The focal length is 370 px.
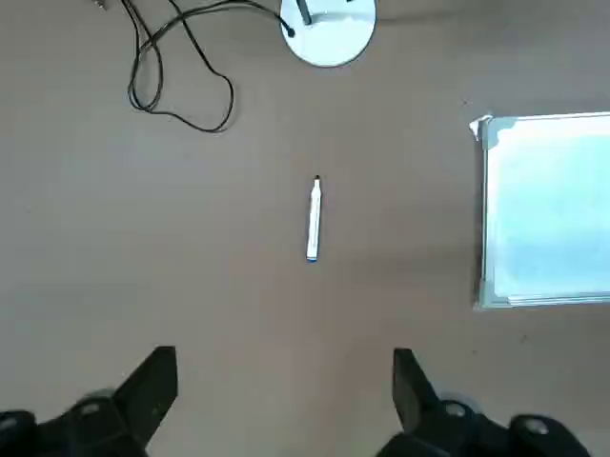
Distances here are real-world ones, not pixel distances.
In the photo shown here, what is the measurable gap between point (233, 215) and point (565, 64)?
55.0cm

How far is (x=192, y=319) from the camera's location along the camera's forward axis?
2.041ft

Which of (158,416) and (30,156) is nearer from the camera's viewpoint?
(158,416)

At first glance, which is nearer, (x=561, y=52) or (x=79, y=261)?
(x=561, y=52)

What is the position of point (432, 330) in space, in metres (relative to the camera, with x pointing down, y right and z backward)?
(0.161, 0.208, -0.610)

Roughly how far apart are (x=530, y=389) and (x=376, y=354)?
0.269 m

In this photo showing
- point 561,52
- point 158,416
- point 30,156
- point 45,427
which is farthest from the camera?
point 30,156

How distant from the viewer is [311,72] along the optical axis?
55.8 cm

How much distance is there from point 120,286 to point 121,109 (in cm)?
28.7

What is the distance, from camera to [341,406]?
63.4 centimetres

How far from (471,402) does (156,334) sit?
1.800ft

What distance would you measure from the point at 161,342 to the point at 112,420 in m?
0.592

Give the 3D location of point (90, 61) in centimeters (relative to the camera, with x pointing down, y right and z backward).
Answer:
(-26.7, -33.5, -56.7)

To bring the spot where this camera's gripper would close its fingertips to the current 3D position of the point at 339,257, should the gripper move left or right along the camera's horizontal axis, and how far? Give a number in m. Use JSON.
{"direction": "right", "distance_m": 0.062}

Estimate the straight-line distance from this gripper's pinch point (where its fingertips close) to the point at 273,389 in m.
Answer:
0.529

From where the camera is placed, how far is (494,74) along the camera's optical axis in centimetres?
54.8

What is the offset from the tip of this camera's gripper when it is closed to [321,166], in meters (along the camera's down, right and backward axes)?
(-0.156, 0.032, -0.422)

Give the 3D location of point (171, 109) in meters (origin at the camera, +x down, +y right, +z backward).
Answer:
(-0.195, -0.211, -0.574)

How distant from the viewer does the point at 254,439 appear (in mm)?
650

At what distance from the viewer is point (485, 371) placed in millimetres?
617

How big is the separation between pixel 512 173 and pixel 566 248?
0.148 m

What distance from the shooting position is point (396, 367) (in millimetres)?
131

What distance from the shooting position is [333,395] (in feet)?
2.073

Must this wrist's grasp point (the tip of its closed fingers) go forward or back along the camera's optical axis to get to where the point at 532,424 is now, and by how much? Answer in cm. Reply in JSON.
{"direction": "back", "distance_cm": 6.7}

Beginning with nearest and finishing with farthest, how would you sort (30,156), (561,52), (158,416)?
(158,416), (561,52), (30,156)

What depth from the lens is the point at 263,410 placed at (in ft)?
2.105
